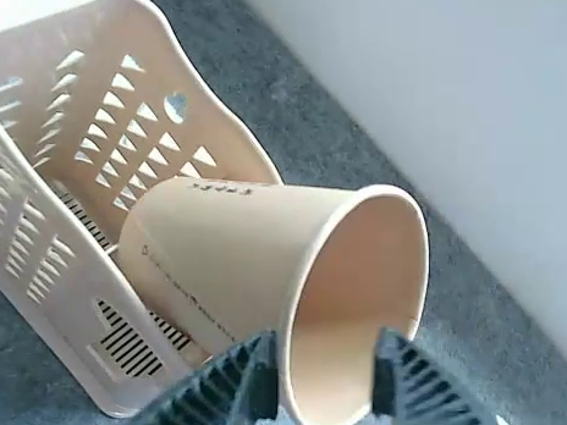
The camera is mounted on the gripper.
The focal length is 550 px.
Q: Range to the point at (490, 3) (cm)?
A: 36
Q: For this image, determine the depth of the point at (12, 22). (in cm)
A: 19
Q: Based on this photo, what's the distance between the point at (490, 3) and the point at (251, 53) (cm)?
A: 18
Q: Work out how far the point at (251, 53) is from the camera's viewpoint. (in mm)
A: 441
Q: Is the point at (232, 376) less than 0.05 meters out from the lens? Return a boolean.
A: False
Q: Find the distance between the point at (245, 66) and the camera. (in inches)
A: 17
